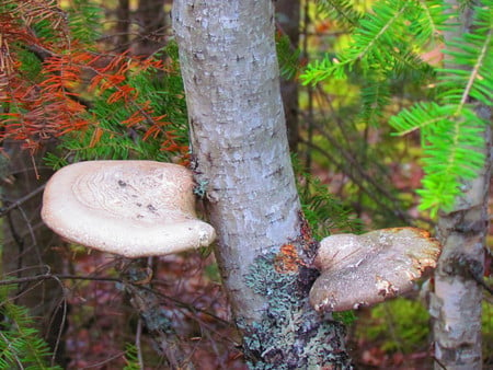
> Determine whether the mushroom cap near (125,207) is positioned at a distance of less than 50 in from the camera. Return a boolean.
true
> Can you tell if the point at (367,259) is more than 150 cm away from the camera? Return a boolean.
false
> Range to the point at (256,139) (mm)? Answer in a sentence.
From the viewpoint of this photo, the point at (256,139) is 873 mm away.
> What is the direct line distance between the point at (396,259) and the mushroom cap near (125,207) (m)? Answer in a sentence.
A string stretched from the point at (396,259) to the mushroom cap near (125,207) would measure 0.260 m.
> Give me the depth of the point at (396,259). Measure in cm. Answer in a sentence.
In camera coordinates, the point at (396,259) has a depth of 87.5 cm.
